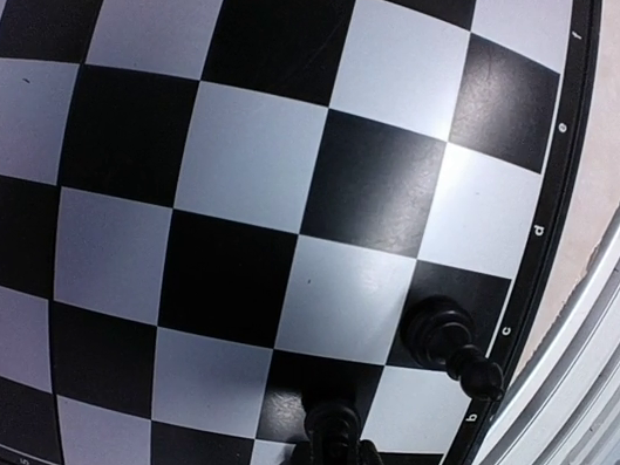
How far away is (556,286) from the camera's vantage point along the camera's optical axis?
13.1cm

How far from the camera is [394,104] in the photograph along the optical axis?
9.7cm

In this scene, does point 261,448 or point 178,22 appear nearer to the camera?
point 178,22

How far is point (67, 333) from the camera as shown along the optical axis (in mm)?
100

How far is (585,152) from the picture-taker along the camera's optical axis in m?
0.123

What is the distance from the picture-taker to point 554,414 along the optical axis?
14.2 centimetres

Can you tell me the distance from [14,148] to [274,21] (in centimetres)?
7.5

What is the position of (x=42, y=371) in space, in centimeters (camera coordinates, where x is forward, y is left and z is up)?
(10.1, 8.0, -4.0)

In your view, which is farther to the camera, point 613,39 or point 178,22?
point 613,39

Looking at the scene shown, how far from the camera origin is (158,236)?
0.098m

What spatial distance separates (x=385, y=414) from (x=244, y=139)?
0.282ft

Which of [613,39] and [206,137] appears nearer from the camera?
[206,137]

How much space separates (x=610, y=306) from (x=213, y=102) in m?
0.161

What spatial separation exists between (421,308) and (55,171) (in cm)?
10.3

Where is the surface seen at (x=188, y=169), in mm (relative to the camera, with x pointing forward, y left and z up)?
(96, 29, 15)

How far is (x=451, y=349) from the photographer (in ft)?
0.309

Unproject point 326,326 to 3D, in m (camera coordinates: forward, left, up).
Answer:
(0.106, -0.004, -0.024)

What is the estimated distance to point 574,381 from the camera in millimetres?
140

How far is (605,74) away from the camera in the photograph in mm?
118

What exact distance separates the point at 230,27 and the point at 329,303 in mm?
73

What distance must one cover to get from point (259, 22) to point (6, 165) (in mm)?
76
